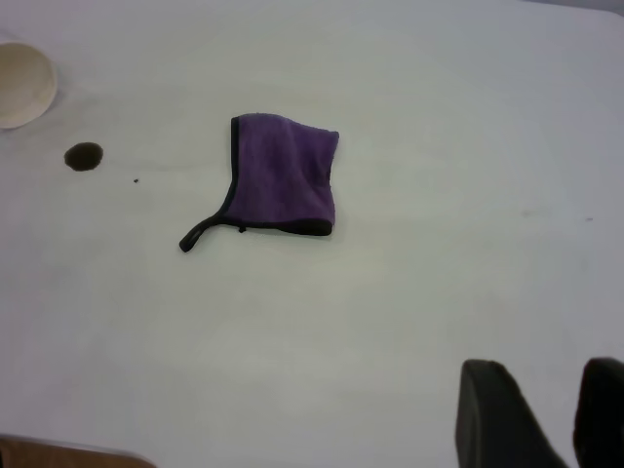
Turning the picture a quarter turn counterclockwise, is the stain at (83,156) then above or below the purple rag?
below
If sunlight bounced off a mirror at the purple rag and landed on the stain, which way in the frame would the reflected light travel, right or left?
left
